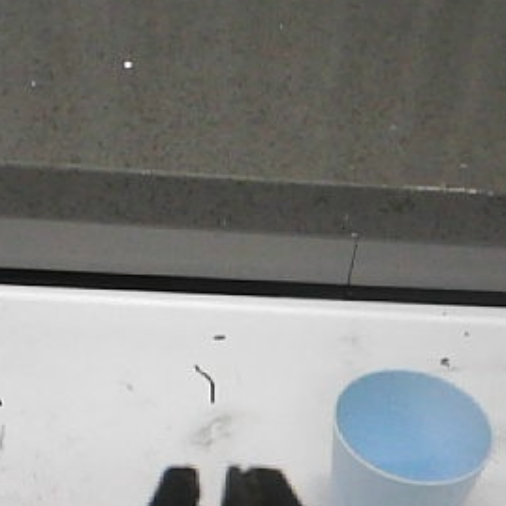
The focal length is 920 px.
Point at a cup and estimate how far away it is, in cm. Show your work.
Location: (412, 435)
Opposite edges: (331, 467), (476, 477)
Size in the image = √((476 - 331)² + (477 - 467)²) = 145 px
Real size ≈ 6.9 cm
Depth = focal length × real size / size in the image = 920 × 6.9 / 145 = 43.8 cm
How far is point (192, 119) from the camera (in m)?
0.628
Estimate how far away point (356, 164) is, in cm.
59.5
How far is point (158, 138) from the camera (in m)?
0.604
